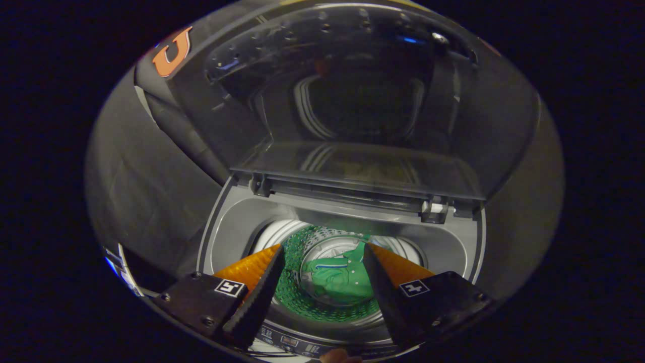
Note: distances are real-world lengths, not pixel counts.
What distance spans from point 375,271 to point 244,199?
0.651ft

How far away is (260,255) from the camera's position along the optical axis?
11.7 centimetres

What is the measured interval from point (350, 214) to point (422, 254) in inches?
4.69

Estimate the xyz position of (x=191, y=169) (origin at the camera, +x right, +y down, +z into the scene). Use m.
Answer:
(-0.739, -0.091, 0.648)

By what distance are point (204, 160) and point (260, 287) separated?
0.94 metres

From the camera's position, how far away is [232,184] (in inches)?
9.26

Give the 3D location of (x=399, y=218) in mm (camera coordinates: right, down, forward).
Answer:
(79, 44, 162)

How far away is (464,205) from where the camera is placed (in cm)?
13.6

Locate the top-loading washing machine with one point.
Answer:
(221, 237)

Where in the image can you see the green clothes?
(337,280)

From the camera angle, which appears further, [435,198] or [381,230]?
[381,230]

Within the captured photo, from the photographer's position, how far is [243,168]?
20.9 cm

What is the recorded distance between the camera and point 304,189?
0.662 feet

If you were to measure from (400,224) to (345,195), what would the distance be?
0.07 metres

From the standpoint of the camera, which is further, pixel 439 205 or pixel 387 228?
pixel 387 228

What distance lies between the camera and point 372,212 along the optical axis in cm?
17.2

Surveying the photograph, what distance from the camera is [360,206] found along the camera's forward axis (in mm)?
179

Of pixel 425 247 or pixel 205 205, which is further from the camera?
pixel 205 205

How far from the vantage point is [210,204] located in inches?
33.52
